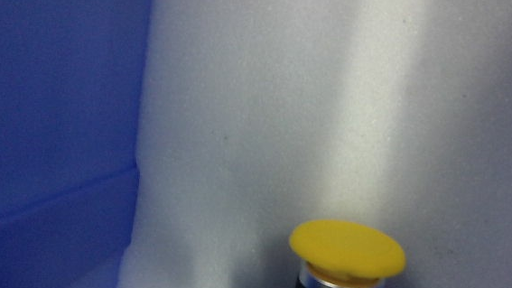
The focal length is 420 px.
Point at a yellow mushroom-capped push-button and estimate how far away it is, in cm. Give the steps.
Location: (348, 253)
Edge pixels: (290, 237), (402, 269)
Size in pixels = sqrt((402 - 290)^2 + (269 - 237)^2) = 116 px
Real size: about 4.2 cm
Distance from the camera = focal length * real size / size in pixels = 420 * 4.2 / 116 = 15.2 cm
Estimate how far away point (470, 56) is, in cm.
14.9
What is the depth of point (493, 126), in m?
0.152
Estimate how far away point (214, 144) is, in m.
0.163
